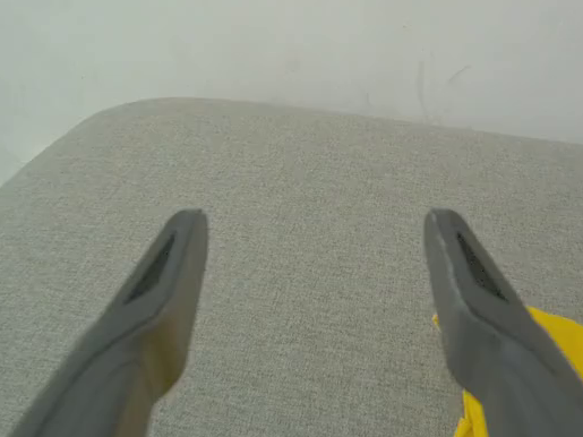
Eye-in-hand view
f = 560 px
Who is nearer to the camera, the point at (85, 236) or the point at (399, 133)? the point at (85, 236)
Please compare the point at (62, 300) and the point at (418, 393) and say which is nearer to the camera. the point at (418, 393)
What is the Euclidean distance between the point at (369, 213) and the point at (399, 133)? 0.124 metres
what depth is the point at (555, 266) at 0.300 metres
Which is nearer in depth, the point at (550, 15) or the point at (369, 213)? the point at (369, 213)
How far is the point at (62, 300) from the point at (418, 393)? 0.189 metres
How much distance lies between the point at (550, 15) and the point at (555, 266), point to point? 0.309 metres
